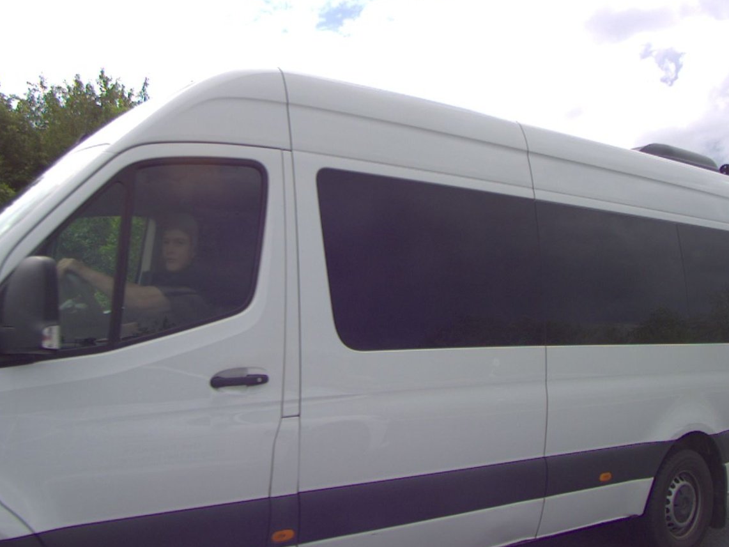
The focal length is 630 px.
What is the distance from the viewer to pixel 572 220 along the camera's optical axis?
12.3 feet

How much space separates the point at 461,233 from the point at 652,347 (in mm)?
1687

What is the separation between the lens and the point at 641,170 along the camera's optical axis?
14.1 feet

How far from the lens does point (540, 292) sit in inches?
138

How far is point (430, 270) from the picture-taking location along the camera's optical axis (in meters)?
3.15

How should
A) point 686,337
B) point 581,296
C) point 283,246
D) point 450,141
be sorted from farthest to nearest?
point 686,337
point 581,296
point 450,141
point 283,246

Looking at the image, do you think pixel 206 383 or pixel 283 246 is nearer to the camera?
pixel 206 383

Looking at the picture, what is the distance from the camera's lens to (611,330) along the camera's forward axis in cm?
385

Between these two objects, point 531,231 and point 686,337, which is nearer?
point 531,231

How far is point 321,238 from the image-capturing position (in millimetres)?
2755

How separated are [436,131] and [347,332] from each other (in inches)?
48.6

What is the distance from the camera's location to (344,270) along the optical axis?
290 centimetres

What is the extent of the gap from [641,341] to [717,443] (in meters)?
1.06

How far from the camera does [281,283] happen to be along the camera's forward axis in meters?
2.63

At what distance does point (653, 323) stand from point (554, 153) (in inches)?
48.5

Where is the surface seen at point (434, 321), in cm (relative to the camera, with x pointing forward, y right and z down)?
(306, 33, 22)

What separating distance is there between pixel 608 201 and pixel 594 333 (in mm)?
793

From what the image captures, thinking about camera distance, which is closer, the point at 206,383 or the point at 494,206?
the point at 206,383

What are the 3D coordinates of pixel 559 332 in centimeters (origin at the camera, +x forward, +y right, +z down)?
(360, 108, 32)

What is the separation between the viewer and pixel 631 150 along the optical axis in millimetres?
4355

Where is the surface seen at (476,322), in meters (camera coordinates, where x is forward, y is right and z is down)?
(3.18, 0.55, 0.24)

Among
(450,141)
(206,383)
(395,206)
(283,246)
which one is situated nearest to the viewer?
(206,383)

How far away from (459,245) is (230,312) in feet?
4.08
